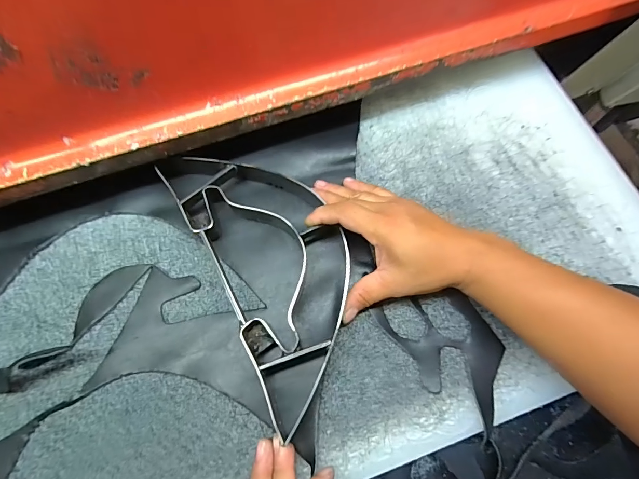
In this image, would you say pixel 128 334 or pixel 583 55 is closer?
pixel 128 334

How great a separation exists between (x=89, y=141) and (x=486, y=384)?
402mm

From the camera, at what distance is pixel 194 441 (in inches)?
12.27

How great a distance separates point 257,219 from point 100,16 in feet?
0.65

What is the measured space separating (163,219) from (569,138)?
17.26 inches

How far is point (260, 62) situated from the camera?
31.1 cm

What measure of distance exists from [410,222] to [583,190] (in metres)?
0.22

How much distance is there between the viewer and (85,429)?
31.6 centimetres

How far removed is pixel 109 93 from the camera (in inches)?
11.24

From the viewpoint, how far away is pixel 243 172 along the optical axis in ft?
1.26

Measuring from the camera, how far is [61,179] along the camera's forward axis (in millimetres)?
324

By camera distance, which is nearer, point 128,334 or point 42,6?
point 42,6

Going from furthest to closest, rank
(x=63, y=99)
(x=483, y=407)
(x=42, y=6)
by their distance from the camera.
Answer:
(x=483, y=407), (x=63, y=99), (x=42, y=6)

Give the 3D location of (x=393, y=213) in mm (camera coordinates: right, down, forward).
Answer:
(61, -22, 305)

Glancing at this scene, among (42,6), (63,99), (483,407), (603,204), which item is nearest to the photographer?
(42,6)

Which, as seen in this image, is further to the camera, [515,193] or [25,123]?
[515,193]

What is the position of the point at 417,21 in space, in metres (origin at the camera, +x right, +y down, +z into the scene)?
(0.090, -0.201, 0.327)

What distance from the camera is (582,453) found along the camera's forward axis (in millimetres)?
334

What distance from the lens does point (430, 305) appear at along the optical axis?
1.130ft

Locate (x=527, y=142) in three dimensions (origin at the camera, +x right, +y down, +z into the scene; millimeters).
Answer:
(228, -107, 397)

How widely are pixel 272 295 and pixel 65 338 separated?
185 mm

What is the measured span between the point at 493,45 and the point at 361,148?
0.17m

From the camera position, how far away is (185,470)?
0.30 meters
